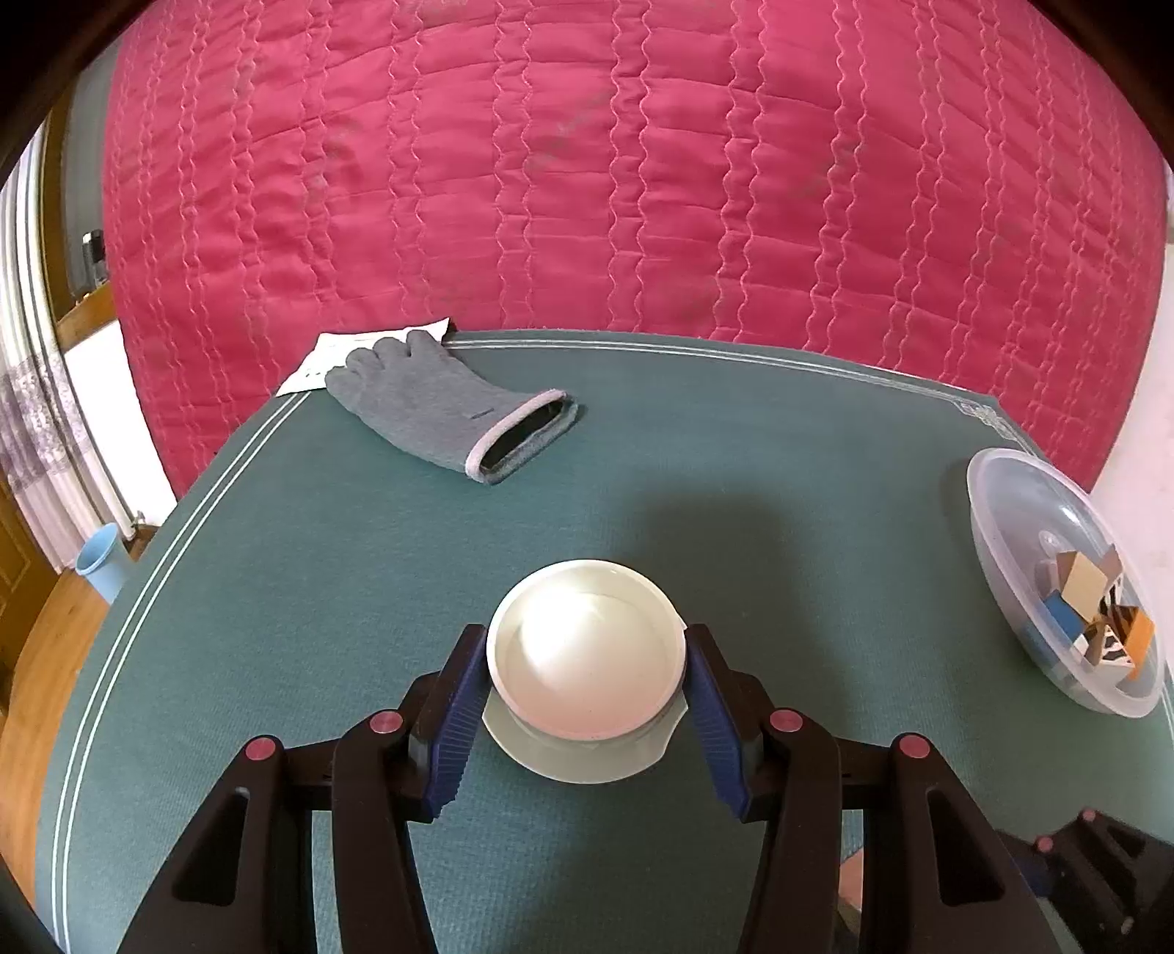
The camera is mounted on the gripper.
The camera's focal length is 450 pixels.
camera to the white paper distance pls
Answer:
around 0.343 m
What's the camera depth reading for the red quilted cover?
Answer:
around 0.308 m
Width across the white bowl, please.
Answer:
around 0.048 m
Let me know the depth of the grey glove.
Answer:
around 0.257 m
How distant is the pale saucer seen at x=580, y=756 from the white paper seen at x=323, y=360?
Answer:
around 0.395 m
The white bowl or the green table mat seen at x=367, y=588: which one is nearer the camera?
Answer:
the white bowl
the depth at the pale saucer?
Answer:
around 0.103 m
